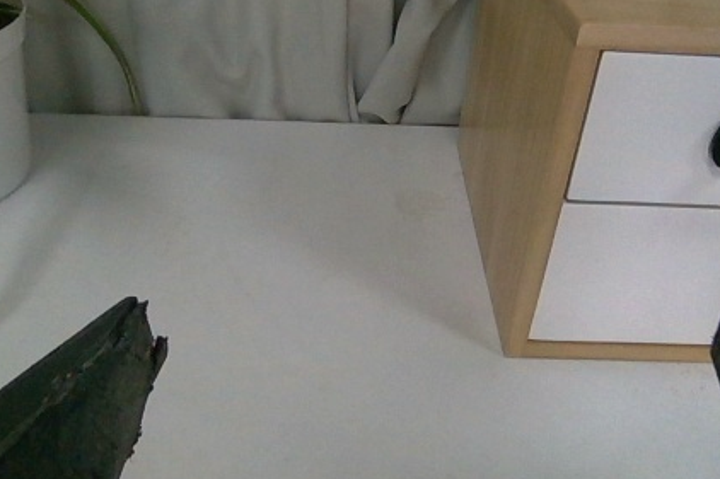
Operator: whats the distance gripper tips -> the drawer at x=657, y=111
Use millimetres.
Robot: 247 millimeters
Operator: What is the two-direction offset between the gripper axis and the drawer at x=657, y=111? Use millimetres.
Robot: 124 millimeters to the right, 54 millimeters down
